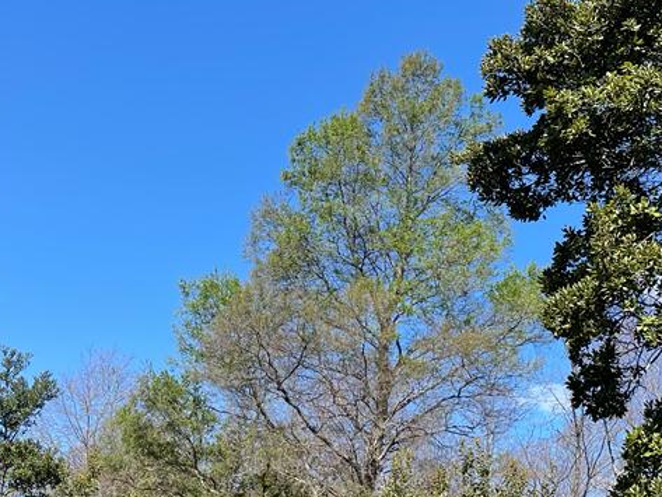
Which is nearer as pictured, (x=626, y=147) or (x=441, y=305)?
(x=626, y=147)

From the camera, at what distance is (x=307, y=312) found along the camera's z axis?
14.4m

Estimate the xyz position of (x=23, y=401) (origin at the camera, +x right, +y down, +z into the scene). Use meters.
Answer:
(-9.21, 4.59, 23.81)

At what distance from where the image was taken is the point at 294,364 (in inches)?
577

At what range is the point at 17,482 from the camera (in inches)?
900

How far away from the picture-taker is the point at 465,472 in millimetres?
7466

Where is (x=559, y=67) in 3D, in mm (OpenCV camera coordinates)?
(2330, -1836, 7488)

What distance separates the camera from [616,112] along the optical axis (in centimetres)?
655

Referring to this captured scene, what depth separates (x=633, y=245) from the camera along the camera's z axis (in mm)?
6022

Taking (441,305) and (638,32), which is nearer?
(638,32)

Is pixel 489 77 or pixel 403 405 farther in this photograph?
pixel 403 405

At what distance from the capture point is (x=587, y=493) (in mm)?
15023

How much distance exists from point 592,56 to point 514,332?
7665mm

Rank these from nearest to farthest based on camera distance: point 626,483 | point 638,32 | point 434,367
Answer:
point 626,483 → point 638,32 → point 434,367

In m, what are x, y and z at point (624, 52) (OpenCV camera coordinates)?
(2.83, -1.88, 7.01)

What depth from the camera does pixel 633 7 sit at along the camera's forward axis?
720 centimetres

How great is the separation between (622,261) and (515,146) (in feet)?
7.36

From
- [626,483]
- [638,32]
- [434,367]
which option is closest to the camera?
[626,483]

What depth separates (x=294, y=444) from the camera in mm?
14540

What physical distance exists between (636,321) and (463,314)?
8399 millimetres

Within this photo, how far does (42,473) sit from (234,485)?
33.0ft

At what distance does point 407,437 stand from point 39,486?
14.1 metres

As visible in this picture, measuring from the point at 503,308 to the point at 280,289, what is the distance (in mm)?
4395
